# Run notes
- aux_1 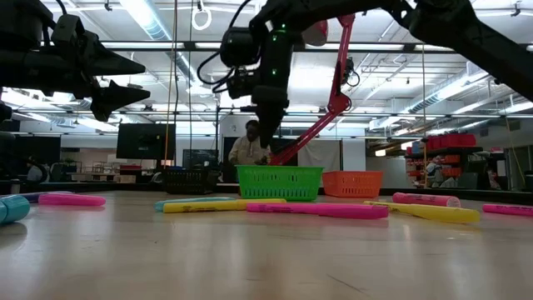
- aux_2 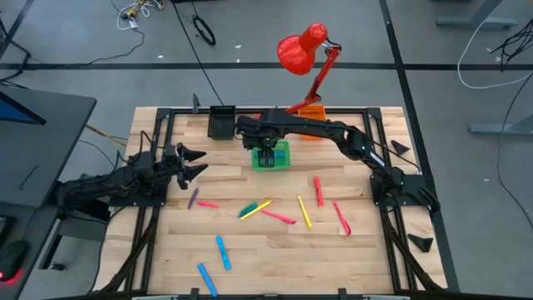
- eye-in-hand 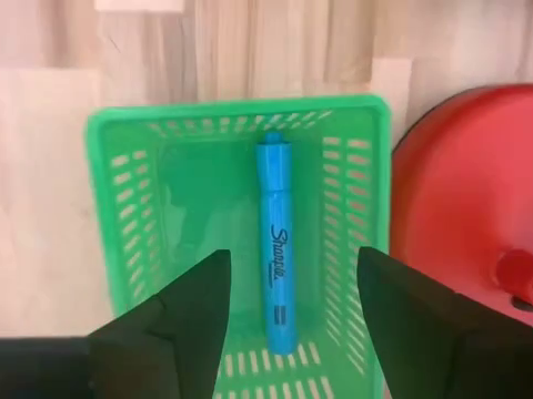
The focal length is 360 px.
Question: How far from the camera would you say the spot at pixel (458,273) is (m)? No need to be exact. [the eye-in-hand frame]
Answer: 0.20 m.

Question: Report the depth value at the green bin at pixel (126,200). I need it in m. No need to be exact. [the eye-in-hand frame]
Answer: 0.15 m.

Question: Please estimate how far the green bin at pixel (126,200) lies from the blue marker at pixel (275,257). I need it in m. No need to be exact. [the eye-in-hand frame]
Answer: 0.08 m.

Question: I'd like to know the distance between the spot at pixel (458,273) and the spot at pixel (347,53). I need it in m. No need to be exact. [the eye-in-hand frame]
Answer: 0.14 m.

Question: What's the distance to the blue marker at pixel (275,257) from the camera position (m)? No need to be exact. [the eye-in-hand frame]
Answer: 0.19 m.

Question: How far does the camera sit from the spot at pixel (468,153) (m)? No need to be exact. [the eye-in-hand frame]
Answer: 0.19 m.

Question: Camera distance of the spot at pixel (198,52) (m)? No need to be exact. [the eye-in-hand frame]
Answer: 0.18 m.

